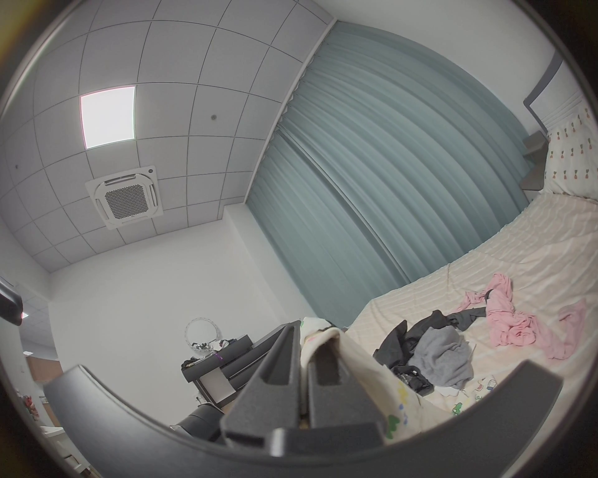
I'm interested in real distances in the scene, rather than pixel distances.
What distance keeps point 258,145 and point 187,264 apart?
88.32 inches

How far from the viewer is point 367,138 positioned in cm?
129.4

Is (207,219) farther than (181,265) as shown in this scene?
Yes

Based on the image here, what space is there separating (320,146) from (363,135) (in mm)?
508

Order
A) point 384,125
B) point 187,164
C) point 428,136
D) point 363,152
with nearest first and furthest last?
1. point 428,136
2. point 384,125
3. point 363,152
4. point 187,164

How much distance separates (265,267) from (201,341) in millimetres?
1509

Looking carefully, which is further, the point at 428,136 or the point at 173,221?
the point at 173,221

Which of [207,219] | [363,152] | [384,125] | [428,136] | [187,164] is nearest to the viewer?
[428,136]

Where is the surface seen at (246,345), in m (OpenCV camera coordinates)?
(-0.685, 1.405, 1.830)

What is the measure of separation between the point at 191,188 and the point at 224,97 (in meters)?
1.358

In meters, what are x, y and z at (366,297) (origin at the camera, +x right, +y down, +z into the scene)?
(0.814, 0.702, 1.794)

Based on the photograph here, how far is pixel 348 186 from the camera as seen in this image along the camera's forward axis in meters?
1.588

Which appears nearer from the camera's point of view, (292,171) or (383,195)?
(383,195)

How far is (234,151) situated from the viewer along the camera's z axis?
80.28 inches

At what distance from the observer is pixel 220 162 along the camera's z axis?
2046 mm

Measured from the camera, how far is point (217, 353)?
160.9cm

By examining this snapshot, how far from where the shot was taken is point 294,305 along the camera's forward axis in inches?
96.89

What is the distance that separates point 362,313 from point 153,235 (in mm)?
3354

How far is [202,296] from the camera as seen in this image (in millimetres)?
2225

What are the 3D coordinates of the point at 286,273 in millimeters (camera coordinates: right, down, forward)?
(-207, 581, 2721)

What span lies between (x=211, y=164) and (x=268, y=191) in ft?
3.175

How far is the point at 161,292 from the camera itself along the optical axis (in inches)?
75.79

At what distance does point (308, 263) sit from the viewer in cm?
233.4
